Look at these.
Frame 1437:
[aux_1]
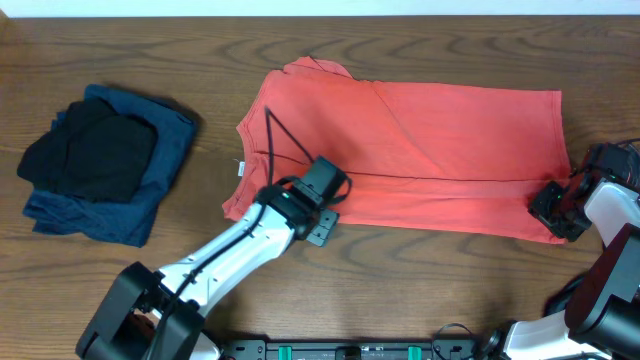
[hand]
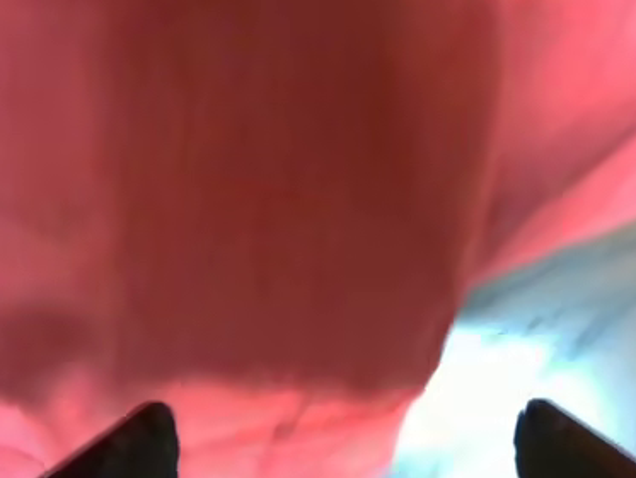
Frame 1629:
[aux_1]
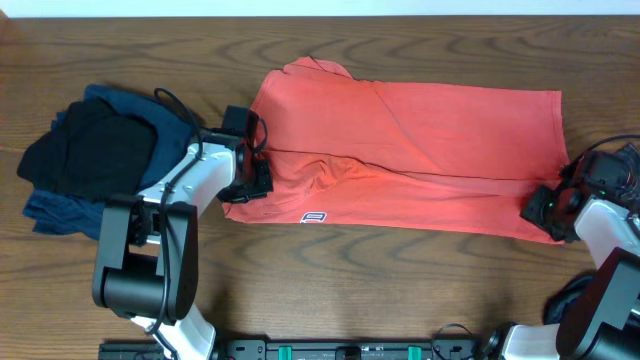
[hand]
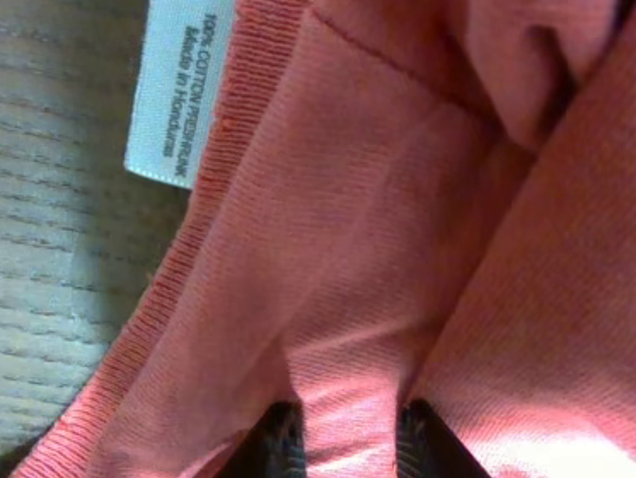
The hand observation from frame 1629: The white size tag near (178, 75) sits 73 millimetres from the camera.
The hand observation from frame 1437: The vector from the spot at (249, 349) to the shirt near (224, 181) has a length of 41 millimetres.
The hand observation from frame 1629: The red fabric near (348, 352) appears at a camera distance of 90 millimetres.
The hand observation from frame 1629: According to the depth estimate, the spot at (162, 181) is 79 millimetres from the camera.
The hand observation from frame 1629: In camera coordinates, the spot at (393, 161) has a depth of 79 millimetres.
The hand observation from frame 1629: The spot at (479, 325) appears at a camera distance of 85 millimetres.
